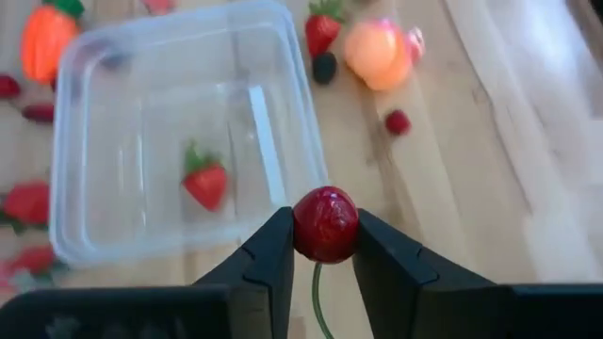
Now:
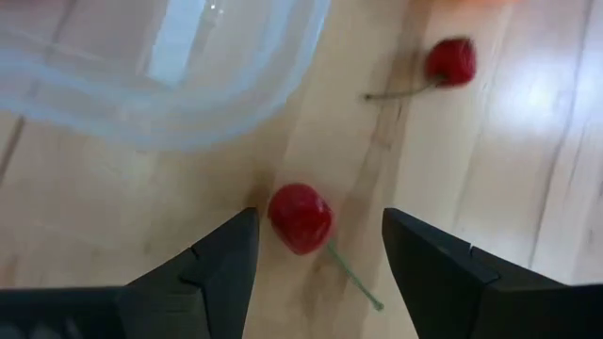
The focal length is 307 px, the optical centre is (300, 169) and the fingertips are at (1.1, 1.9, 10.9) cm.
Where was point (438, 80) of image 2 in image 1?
[396, 133]
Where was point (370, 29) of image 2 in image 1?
[346, 124]
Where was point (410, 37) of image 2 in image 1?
[370, 118]
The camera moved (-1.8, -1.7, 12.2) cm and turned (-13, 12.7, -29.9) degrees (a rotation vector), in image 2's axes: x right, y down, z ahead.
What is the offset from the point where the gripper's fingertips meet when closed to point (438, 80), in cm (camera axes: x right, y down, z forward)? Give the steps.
Match in image 1: (396, 133)
Lens distortion: small
With the camera's turn undone = (396, 133) rotated by (13, -12.7, 29.9) degrees = (352, 102)
Parallax in x = 352 - 438 = -86 px
Pixels from centre = 352 - 300 = 52 px
Depth = (focal length · move right - pixels from centre · move ahead) / parallax = (307 · (-1.8) - 52 · 12.2) / (-86) = (-552.6 - 634.4) / (-86) = -1187 / (-86) = 13.8 cm
Right of the camera = (x - centre x) · depth / focal length = (438 - 300) · 13.8 / 307 = 6.2 cm
Down from the camera = (y - centre y) · depth / focal length = (80 - 169) · 13.8 / 307 = -4.0 cm
From the fingertips = (right, down, depth) - fingertips = (6.2, -4.0, 13.8) - (1.1, 1.9, 10.9) = (5.1, -5.9, 2.9) cm
Would closing now pinch that exact spot? no
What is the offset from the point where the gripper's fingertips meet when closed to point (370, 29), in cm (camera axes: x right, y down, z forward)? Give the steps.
Match in image 1: (346, 124)
Lens distortion: small
With the camera's turn undone = (346, 124) rotated by (13, -12.7, 29.9) degrees = (316, 67)
Parallax in x = 316 - 370 = -54 px
Pixels from centre = 316 - 300 = 16 px
Depth = (focal length · move right - pixels from centre · move ahead) / parallax = (307 · (-1.8) - 16 · 12.2) / (-54) = (-552.6 - 195.2) / (-54) = -747.8 / (-54) = 13.8 cm
Right of the camera = (x - centre x) · depth / focal length = (370 - 300) · 13.8 / 307 = 3.1 cm
Down from the camera = (y - centre y) · depth / focal length = (29 - 169) · 13.8 / 307 = -6.3 cm
From the fingertips = (right, down, depth) - fingertips = (3.1, -6.3, 13.8) - (1.1, 1.9, 10.9) = (2.0, -8.2, 2.9) cm
Would closing now pinch that exact spot? no
